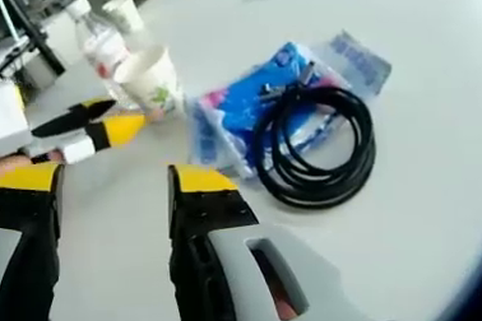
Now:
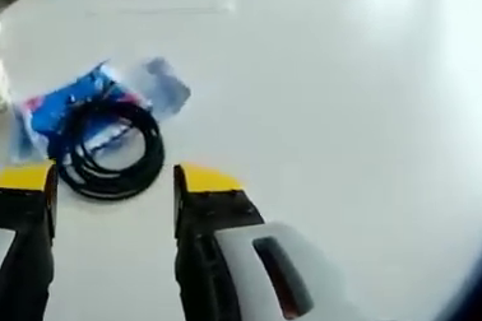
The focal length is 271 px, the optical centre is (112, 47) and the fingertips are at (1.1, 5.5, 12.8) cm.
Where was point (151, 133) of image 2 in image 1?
[362, 120]
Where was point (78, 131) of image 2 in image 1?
[280, 127]
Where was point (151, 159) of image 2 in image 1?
[365, 154]
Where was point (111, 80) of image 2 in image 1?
[309, 62]
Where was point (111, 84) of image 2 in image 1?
[310, 66]
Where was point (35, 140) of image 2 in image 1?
[227, 142]
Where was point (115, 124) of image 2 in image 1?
[317, 114]
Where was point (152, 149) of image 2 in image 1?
[367, 141]
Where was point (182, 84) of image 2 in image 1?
[381, 60]
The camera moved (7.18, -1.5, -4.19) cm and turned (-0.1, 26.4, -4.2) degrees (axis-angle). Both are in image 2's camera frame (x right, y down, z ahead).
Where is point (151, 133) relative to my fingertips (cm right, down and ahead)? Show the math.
In image 1: (362, 120)
Lens distortion: too large to triangulate
Estimated depth ≈ 25.1 cm
Right of the camera ≈ 3.8 cm
Down from the camera ≈ 8.3 cm
From the fingertips = (right, down, depth) − fingertips = (3.8, 8.3, 25.1) − (1.1, 5.5, 12.8) = (2.7, 2.8, 12.3) cm
Would closing now pinch that exact spot? no
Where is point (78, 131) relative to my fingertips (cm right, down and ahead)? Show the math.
In image 1: (280, 127)
Lens distortion: too large to triangulate
Estimated depth ≈ 26.8 cm
Right of the camera ≈ -3.5 cm
Down from the camera ≈ 8.7 cm
From the fingertips = (right, down, depth) − fingertips = (-3.5, 8.7, 26.8) − (1.1, 5.5, 12.8) = (-4.6, 3.2, 14.0) cm
Would closing now pinch that exact spot? no
